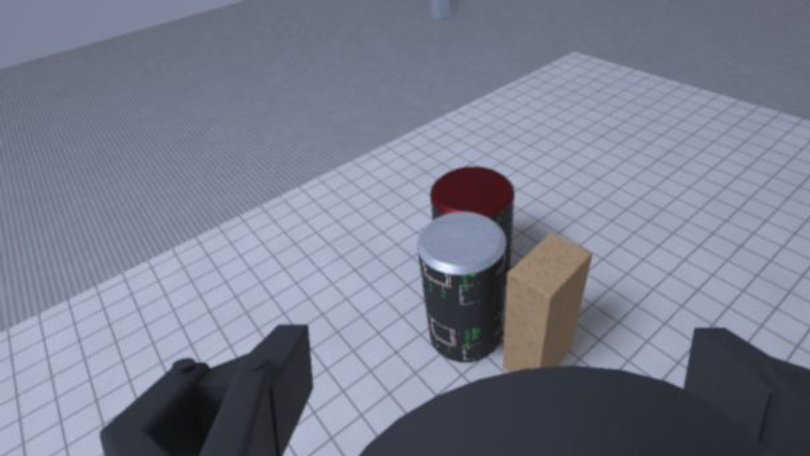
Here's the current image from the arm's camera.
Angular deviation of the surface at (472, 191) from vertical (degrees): 90 deg
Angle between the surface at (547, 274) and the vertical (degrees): 90 deg
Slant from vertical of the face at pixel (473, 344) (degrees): 0 deg
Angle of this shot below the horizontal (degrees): 41 deg
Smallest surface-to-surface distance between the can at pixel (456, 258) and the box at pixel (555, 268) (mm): 14 millimetres
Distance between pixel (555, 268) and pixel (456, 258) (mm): 67 millimetres
